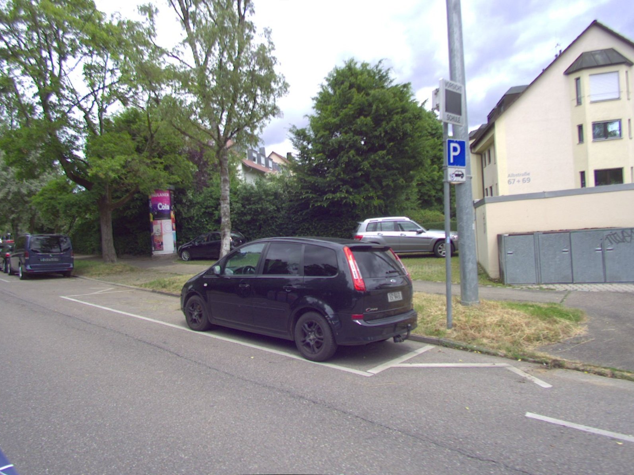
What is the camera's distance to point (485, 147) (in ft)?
99.9

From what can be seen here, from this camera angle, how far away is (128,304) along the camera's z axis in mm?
10147

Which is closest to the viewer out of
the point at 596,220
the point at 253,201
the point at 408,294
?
the point at 408,294

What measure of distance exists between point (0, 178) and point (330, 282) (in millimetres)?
31908

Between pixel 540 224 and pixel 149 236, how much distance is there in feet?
72.2

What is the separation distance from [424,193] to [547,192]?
41424 mm

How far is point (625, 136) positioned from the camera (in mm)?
23912

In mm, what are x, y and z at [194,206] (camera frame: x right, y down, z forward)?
(-7858, -1935, 24712)

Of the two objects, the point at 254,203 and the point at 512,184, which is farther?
the point at 512,184

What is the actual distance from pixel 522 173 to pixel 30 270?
88.1ft

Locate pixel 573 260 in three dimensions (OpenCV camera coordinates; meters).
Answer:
(6.00, 0.52, 9.81)

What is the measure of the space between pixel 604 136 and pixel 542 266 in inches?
757

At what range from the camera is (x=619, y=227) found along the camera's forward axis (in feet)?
32.8

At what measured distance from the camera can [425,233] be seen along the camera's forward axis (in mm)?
16179

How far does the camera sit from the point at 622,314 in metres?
6.97

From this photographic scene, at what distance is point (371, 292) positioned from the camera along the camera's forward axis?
493cm

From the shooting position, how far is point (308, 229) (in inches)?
952

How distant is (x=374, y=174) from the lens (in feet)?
74.1

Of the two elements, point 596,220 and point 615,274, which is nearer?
point 615,274

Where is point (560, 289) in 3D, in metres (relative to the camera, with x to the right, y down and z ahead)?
(5.44, 1.14, 9.35)

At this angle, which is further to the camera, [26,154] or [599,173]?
[599,173]

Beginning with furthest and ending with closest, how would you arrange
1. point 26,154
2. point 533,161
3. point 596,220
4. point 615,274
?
1. point 533,161
2. point 26,154
3. point 596,220
4. point 615,274

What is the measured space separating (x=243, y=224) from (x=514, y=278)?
17.0 metres
